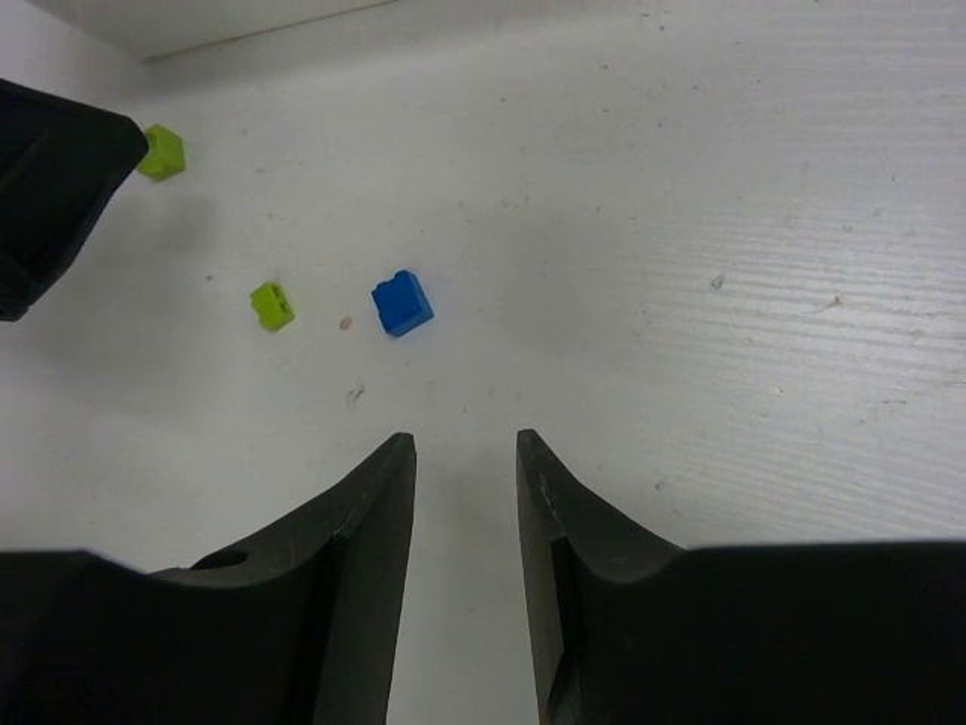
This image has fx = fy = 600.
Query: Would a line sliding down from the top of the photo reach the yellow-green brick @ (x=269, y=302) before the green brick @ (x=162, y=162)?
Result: No
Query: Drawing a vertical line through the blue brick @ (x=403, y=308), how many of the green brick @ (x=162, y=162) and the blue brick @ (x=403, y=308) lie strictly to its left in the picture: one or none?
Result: One
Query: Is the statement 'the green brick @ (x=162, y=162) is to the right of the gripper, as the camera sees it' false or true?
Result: False
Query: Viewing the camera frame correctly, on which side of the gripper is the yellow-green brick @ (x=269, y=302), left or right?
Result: Left
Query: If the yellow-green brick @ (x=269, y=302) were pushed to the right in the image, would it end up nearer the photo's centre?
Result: Yes
